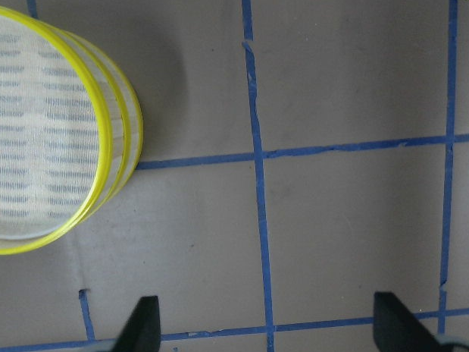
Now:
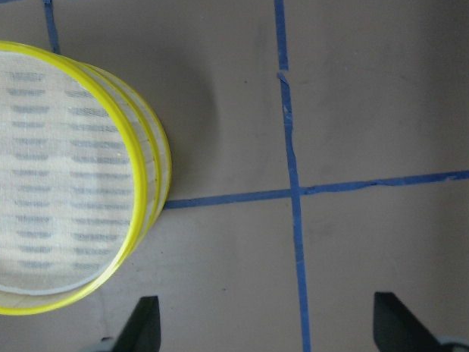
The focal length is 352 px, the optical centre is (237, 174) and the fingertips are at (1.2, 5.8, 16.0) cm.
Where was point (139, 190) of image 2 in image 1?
[103, 143]
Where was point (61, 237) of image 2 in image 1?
[37, 188]
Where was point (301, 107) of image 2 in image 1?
[265, 75]
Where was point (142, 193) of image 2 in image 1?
[107, 146]
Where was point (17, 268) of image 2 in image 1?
out of view
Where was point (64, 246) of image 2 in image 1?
[39, 196]
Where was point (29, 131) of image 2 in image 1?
[6, 89]
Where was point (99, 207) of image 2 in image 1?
[71, 161]
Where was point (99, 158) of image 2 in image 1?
[70, 115]
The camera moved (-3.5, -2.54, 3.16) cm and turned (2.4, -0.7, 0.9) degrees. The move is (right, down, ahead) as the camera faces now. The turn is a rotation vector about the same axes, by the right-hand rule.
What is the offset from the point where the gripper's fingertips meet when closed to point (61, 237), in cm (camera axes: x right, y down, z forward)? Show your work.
Same point in image 1: (37, 188)
Lens distortion: small
Without the rotation = (37, 188) rotated by (-2.4, 0.7, -0.9) degrees = (42, 206)
Parallax in y = 206 - 237 = -31 px
Pixels from centre = 206 - 174 = 32 px
Depth = (focal length × move down - pixels from centre × move ahead) / parallax = (352 × (-2.54) - 32 × 3.16) / (-31) = (-894.08 - 101.12) / (-31) = -995.2 / (-31) = 32.1 cm
Right of the camera = (x - centre x) × depth / focal length = (61 - 237) × 32.1 / 352 = -16.1 cm
Down from the camera = (y - centre y) × depth / focal length = (237 - 174) × 32.1 / 352 = 5.7 cm
From the fingertips = (right, down, depth) - fingertips = (-16.1, 5.7, 32.1) - (1.2, 5.8, 16.0) = (-17.3, -0.1, 16.1) cm
Between the fingers? no
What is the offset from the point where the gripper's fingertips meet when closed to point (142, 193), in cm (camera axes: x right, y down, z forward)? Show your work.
Same point in image 1: (107, 146)
Lens distortion: small
Without the rotation = (107, 146) rotated by (-2.4, 0.7, -0.9) degrees = (112, 163)
Parallax in x = 112 - 142 = -30 px
Pixels from centre = 112 - 237 = -125 px
Depth = (focal length × move right - pixels from centre × move ahead) / parallax = (352 × (-3.5) - (-125) × 3.16) / (-30) = (-1232 - (-395)) / (-30) = -837 / (-30) = 27.9 cm
Right of the camera = (x - centre x) × depth / focal length = (142 - 237) × 27.9 / 352 = -7.5 cm
Down from the camera = (y - centre y) × depth / focal length = (193 - 174) × 27.9 / 352 = 1.5 cm
From the fingertips = (right, down, depth) - fingertips = (-7.5, 1.5, 27.9) - (1.2, 5.8, 16.0) = (-8.7, -4.3, 11.9) cm
Between the fingers? no
